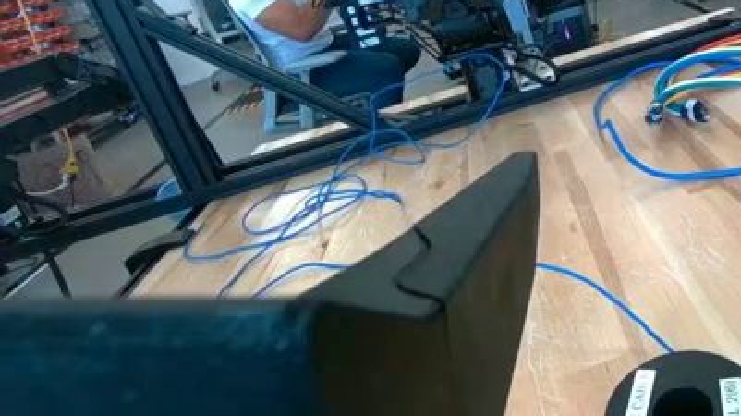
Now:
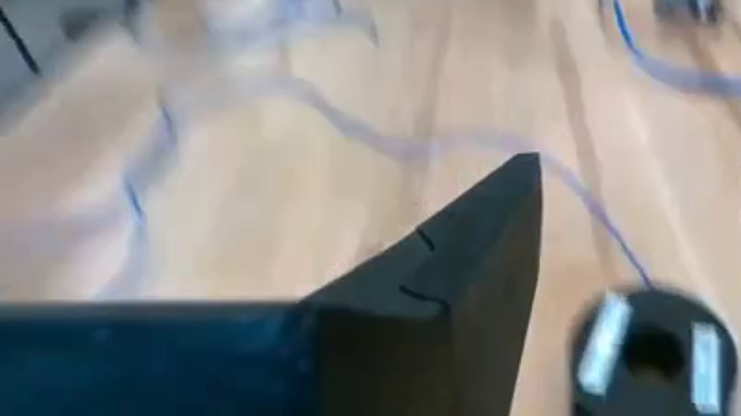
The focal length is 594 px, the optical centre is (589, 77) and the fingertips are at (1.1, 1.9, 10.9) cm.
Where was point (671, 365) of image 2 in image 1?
[701, 415]
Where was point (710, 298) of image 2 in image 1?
[738, 360]
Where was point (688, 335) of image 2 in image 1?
[712, 385]
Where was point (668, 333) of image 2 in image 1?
[694, 390]
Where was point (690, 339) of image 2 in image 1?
[714, 388]
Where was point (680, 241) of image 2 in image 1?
[708, 323]
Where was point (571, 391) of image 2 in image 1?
out of view
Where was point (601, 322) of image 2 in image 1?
[630, 392]
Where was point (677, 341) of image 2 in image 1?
[704, 395]
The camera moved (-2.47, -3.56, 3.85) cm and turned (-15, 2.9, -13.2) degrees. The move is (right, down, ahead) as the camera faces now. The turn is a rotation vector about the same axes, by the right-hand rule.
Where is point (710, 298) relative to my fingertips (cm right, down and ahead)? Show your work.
Match in image 1: (738, 360)
Lens distortion: small
Without the rotation = (738, 360) rotated by (15, -2.9, 13.2) degrees = (650, 206)
Parallax in y = 206 − 298 = -92 px
Pixels from centre = 206 − 77 = 129 px
Depth = (focal length × move down − pixels from centre × move ahead) ÷ parallax = (594 × (-3.56) − 129 × 3.85) ÷ (-92) = (-2114.64 − 496.65) ÷ (-92) = -2611.29 ÷ (-92) = 28.4 cm
Right of the camera = (x − centre x) × depth ÷ focal length = (710 − 589) × 28.4 ÷ 594 = 5.8 cm
Down from the camera = (y − centre y) × depth ÷ focal length = (298 − 77) × 28.4 ÷ 594 = 10.6 cm
From the fingertips = (right, down, depth) − fingertips = (5.8, 10.6, 28.4) − (1.1, 1.9, 10.9) = (4.7, 8.7, 17.5) cm
Between the fingers? no
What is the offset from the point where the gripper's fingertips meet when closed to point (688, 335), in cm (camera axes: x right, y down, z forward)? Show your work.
Match in image 1: (712, 385)
Lens distortion: small
Without the rotation = (712, 385) rotated by (15, -2.9, 13.2) degrees = (622, 222)
Parallax in y = 222 − 335 = -113 px
Pixels from centre = 222 − 77 = 145 px
Depth = (focal length × move down − pixels from centre × move ahead) ÷ parallax = (594 × (-3.56) − 145 × 3.85) ÷ (-113) = (-2114.64 − 558.25) ÷ (-113) = -2672.89 ÷ (-113) = 23.7 cm
Right of the camera = (x − centre x) × depth ÷ focal length = (688 − 589) × 23.7 ÷ 594 = 3.9 cm
Down from the camera = (y − centre y) × depth ÷ focal length = (335 − 77) × 23.7 ÷ 594 = 10.3 cm
From the fingertips = (right, down, depth) − fingertips = (3.9, 10.3, 23.7) − (1.1, 1.9, 10.9) = (2.8, 8.4, 12.8) cm
Between the fingers? no
